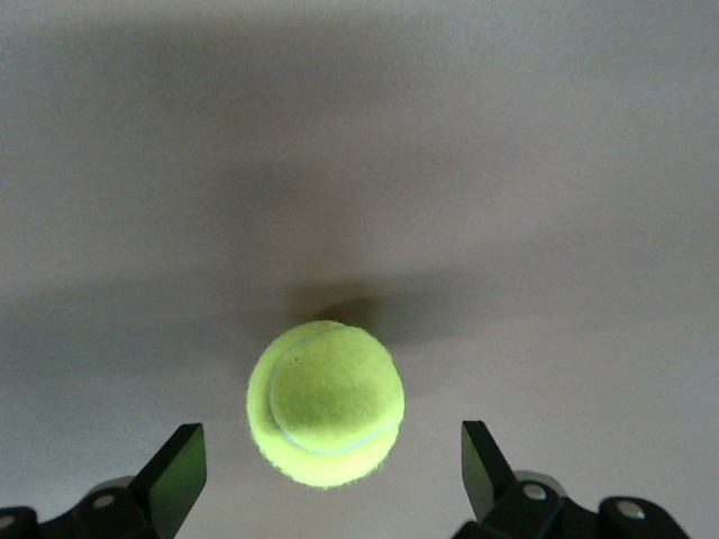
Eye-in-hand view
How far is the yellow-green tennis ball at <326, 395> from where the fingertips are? ~14mm.
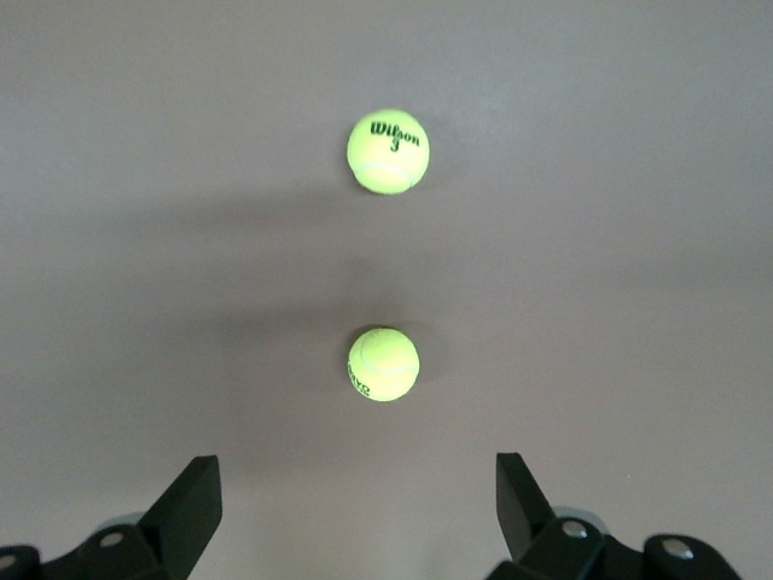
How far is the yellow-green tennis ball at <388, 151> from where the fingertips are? ~259mm.
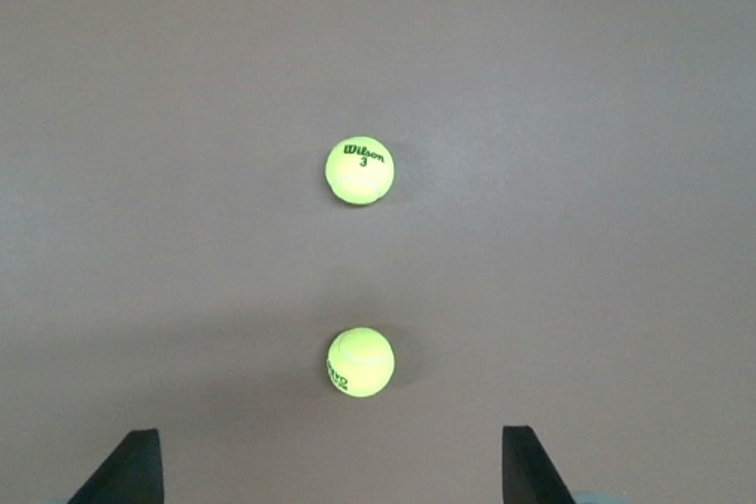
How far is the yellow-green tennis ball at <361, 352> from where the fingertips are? ~393mm.
